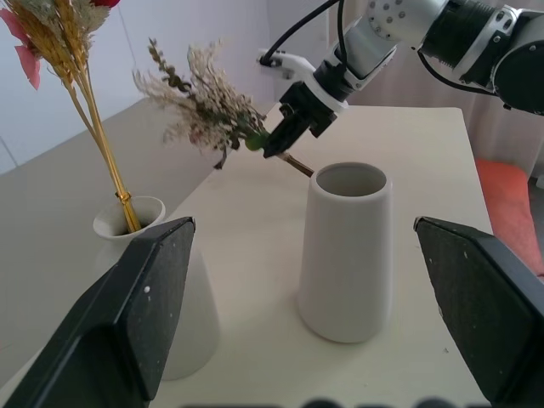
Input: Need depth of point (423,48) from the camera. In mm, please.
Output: About 325 mm.
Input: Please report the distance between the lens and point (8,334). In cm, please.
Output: About 31.5 cm.
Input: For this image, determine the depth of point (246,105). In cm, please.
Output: About 41.1 cm.
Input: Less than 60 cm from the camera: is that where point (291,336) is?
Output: Yes.
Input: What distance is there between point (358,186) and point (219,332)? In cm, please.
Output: About 17.4 cm.
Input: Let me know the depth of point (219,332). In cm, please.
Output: About 29.5 cm.
